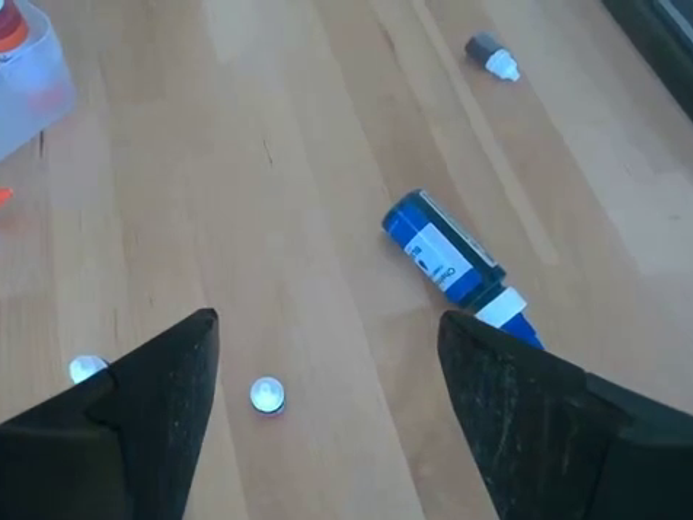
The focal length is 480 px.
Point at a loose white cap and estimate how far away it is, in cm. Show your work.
Pixel: (267, 392)
Edges: (267, 376), (267, 414)
Apparent size = 414 - 376 = 38 px
True size ~ 2.0 cm
Depth = focal length * true size / apparent size = 480 * 2.0 / 38 = 25.3 cm
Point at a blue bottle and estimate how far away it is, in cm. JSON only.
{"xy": [447, 265], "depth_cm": 28.1}
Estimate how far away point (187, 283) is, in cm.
31.2
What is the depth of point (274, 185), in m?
0.340
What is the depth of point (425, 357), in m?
0.289
